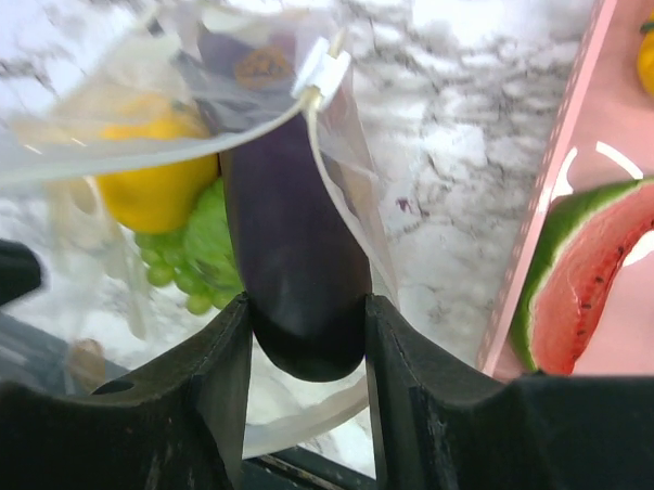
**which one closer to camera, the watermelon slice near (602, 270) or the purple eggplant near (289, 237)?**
purple eggplant

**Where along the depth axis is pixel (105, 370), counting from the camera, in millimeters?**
383

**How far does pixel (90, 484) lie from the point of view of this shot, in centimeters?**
5.3

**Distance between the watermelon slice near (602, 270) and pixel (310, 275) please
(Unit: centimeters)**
21.3

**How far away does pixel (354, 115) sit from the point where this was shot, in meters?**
0.308

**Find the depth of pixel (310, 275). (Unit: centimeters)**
13.3

